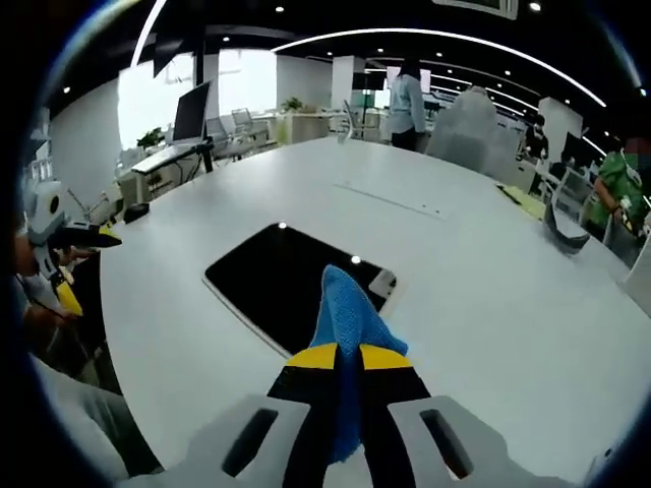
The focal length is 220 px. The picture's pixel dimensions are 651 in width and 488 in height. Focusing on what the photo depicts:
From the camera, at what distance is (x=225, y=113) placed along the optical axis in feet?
12.764

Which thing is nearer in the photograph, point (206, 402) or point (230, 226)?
point (206, 402)

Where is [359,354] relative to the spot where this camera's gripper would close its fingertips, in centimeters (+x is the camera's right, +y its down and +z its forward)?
(0.1, 0.1, -2.3)

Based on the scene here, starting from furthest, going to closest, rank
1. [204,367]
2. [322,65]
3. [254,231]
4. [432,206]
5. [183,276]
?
[322,65] → [432,206] → [254,231] → [183,276] → [204,367]

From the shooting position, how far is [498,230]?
1.314ft

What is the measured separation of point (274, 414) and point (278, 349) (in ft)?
0.508

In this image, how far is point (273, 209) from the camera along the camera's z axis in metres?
0.423

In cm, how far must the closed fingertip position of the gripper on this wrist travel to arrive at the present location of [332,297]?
2.9

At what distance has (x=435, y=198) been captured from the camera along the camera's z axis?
1.633 ft

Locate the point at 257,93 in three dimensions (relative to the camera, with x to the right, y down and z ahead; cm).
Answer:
(-202.7, -406.1, 422.6)

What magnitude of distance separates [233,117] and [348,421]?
4.671m

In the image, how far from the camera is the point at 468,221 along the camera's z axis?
1.382ft

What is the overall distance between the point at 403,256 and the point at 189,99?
101.2 centimetres

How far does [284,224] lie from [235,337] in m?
0.227

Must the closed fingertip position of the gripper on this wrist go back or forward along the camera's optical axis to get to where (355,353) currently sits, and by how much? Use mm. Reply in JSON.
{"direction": "back", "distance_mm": 20}

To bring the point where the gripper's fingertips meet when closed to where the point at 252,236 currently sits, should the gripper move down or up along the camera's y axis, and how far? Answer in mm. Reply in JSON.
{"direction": "up", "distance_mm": 76}

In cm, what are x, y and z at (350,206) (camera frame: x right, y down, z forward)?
(3.0, -8.7, 43.7)

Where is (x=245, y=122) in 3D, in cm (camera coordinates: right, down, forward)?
(-182.3, -256.0, 351.9)

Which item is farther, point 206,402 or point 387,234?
point 387,234

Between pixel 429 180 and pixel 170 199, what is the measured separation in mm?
807

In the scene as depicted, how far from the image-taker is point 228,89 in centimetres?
362.9

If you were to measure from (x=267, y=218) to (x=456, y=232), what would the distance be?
37.6 cm

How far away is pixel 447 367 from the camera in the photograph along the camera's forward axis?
7.11 inches

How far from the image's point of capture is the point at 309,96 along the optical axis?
210.25 inches

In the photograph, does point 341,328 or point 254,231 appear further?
point 254,231

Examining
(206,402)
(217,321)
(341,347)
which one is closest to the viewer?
(341,347)

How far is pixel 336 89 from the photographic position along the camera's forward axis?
17.731 ft
